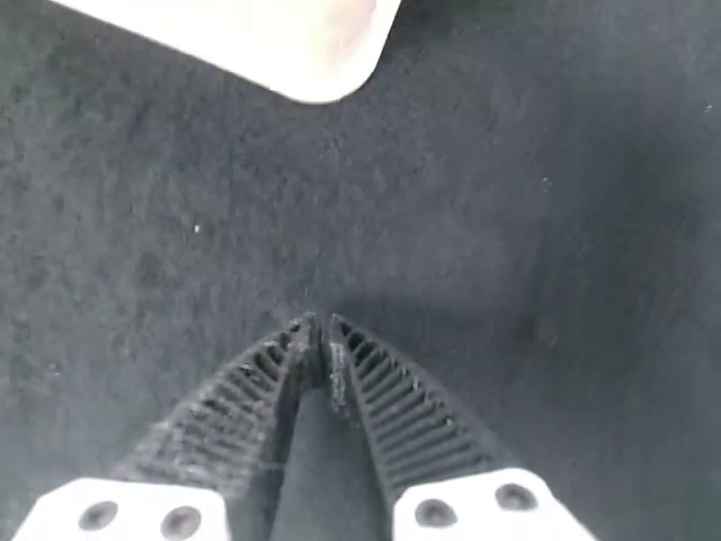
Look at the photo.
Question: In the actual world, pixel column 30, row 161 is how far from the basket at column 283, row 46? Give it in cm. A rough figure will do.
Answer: 8cm

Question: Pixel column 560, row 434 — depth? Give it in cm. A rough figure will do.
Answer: 15cm

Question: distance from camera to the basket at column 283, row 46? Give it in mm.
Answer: 146mm

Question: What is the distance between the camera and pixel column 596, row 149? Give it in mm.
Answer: 157mm

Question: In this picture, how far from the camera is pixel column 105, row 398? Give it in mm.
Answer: 136mm

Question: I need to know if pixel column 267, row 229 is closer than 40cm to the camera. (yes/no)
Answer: yes

